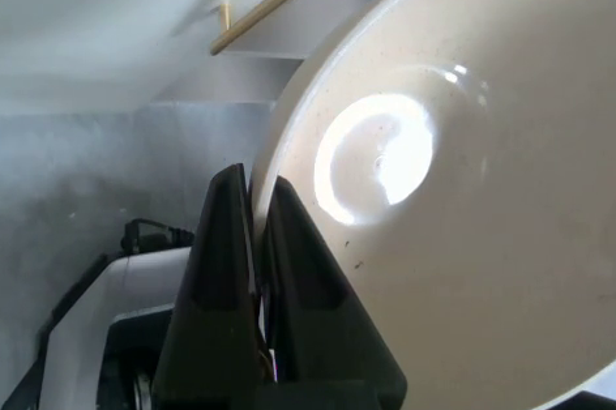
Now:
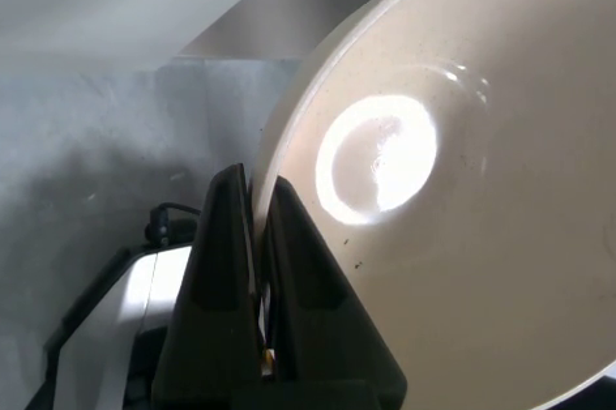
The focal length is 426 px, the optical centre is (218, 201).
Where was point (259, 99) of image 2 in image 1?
[222, 134]
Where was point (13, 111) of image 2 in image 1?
[15, 144]
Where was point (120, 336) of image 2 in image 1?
[99, 326]
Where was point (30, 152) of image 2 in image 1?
[28, 177]
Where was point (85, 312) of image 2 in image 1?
[70, 306]
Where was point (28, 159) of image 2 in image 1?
[26, 183]
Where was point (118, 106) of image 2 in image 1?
[102, 139]
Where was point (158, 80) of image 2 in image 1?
[136, 118]
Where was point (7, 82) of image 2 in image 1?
[11, 120]
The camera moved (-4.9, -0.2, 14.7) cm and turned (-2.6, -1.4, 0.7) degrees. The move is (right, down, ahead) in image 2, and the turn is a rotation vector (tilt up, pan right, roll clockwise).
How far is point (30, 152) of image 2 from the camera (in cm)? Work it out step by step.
Same point in image 1: (28, 177)
Lens distortion: small
Without the rotation = (28, 177) rotated by (2.6, 1.4, -0.7) degrees = (39, 160)
Disparity in x = 39 - 30 = 9 px, too small to triangulate
Depth by eye ≈ 66.7 cm
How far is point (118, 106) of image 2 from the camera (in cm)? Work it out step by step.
Same point in image 1: (102, 139)
Lens distortion: small
Without the rotation = (102, 139) rotated by (2.6, 1.4, -0.7) degrees = (111, 121)
Disparity in y = 121 - 106 = 15 px
Pixels from centre = 121 - 201 = -80 px
Depth = (focal length * move down - pixels from centre * move ahead) / disparity = (426 * (-0.2) - (-80) * 14.7) / 15 = (-85.2 - (-1176)) / 15 = 1090.8 / 15 = 72.7 cm
